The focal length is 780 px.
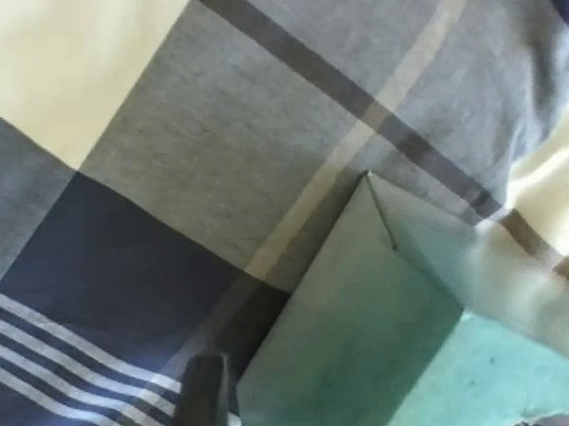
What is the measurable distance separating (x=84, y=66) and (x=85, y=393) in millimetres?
135

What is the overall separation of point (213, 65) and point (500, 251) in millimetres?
130

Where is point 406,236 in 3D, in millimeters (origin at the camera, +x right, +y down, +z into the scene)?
(38, 8, 243)

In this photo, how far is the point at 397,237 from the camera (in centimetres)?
24.2

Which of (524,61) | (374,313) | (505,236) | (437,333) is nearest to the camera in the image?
(437,333)

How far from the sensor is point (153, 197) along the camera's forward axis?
0.966 ft

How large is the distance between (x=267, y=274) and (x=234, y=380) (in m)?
0.051

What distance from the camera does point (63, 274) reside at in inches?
11.88

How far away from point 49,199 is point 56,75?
0.046 m

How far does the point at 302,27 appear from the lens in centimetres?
28.2

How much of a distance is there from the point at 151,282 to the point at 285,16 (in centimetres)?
11.2

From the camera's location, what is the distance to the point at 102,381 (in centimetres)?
32.1

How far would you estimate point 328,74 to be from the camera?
11.34 inches

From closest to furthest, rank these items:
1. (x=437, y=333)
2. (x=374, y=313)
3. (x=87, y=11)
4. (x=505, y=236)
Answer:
(x=437, y=333) < (x=374, y=313) < (x=87, y=11) < (x=505, y=236)

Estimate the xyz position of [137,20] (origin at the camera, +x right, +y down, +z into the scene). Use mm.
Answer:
(-50, -65, 273)

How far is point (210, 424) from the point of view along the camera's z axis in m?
0.126

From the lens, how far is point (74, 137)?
28.4cm

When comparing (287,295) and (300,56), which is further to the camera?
(287,295)

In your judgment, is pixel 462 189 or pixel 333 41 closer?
pixel 333 41

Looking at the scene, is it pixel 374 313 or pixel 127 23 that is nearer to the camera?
pixel 374 313

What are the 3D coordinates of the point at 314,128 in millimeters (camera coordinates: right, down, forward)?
(11, -31, 293)

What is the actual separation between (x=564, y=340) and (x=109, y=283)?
0.564 feet

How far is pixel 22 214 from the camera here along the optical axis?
0.292 meters
